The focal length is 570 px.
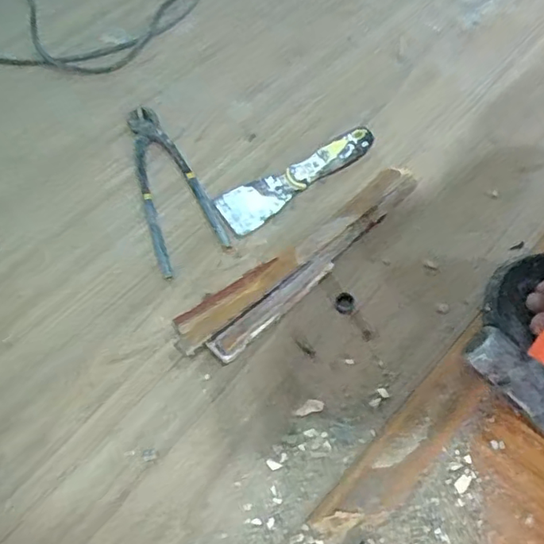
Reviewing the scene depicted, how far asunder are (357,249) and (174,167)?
0.232 m

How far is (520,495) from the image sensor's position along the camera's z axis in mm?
455

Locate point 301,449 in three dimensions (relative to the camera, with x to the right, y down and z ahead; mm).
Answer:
(26, 154, 493)

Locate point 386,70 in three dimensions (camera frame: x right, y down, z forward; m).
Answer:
(0.145, -0.254, 0.729)

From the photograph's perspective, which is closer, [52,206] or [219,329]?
[219,329]

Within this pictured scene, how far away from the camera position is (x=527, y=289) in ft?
1.718

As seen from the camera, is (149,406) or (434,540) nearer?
(434,540)

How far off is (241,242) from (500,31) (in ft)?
1.509

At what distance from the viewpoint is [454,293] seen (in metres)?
0.561

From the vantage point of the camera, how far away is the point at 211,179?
64.6 cm

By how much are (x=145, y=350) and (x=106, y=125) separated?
29.8cm

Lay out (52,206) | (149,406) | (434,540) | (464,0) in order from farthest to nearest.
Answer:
1. (464,0)
2. (52,206)
3. (149,406)
4. (434,540)

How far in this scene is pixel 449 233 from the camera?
599mm

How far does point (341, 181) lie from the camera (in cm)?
63.8

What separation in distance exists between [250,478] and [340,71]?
19.92 inches

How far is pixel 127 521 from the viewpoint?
46.9 cm

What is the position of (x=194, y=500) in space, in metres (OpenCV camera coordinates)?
(-0.065, 0.191, 0.475)

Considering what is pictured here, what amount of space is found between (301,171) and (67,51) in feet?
1.190

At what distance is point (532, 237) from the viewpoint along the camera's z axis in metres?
0.590

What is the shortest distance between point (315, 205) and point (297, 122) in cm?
12.6

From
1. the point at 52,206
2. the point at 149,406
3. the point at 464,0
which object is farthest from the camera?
the point at 464,0

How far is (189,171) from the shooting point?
0.647 meters

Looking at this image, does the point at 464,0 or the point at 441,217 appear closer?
the point at 441,217
